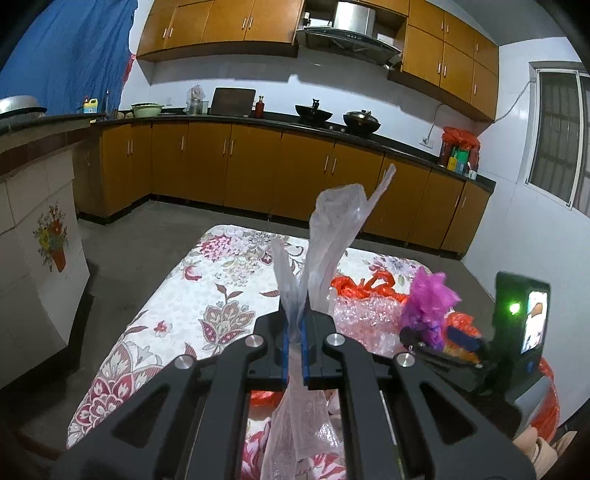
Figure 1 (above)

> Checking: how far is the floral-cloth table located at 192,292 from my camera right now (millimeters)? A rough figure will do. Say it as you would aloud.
Three hundred fourteen millimetres
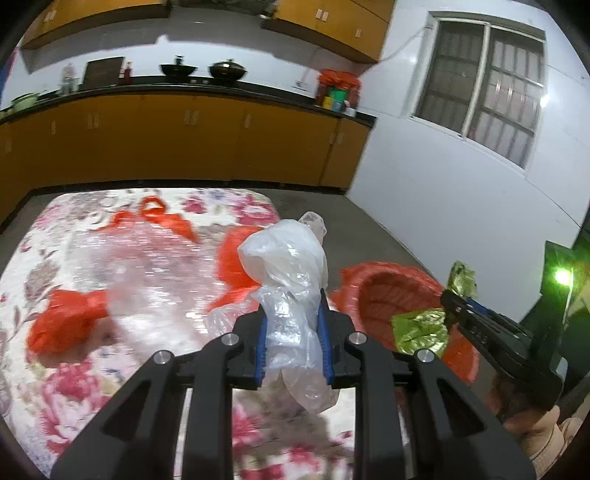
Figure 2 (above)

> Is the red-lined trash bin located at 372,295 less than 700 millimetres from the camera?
Yes
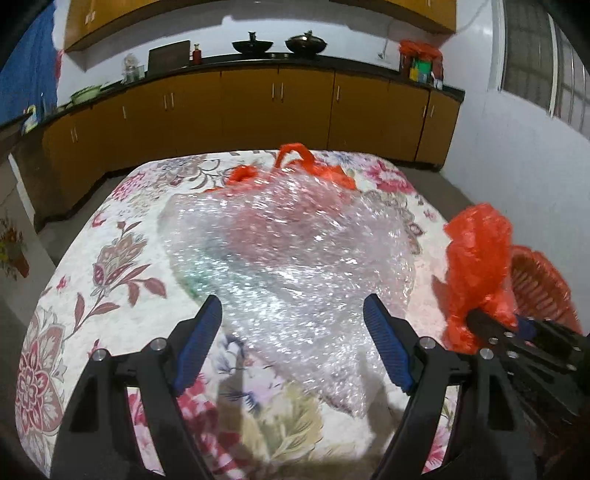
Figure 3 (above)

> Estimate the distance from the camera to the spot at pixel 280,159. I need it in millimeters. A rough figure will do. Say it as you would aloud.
Two hundred nine millimetres
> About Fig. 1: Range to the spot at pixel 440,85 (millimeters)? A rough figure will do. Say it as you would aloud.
One thousand two hundred sixty-four millimetres
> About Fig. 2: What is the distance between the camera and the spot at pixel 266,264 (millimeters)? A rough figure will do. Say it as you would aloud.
One hundred eight millimetres
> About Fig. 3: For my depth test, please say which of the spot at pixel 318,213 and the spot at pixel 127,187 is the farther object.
The spot at pixel 127,187
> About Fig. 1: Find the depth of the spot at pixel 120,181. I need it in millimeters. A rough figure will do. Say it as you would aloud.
One thousand two hundred seventy millimetres
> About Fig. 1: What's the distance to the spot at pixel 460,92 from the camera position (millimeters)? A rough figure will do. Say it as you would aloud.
One thousand two hundred forty-eight millimetres
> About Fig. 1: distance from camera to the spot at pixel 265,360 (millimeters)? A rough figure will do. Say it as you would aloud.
Seventy-three millimetres
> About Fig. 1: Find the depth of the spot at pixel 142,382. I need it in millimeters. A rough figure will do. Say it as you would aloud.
One hundred sixty-eight millimetres
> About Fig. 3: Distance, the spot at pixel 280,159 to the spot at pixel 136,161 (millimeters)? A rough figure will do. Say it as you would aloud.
One thousand seven hundred eighty-eight millimetres
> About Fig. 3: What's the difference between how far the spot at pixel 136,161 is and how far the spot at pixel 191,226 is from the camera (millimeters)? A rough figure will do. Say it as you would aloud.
One thousand two hundred twenty-one millimetres
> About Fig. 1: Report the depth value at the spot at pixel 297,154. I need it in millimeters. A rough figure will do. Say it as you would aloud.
One thousand five hundred sixteen millimetres
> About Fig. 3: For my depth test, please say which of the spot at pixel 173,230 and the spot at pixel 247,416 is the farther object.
The spot at pixel 173,230
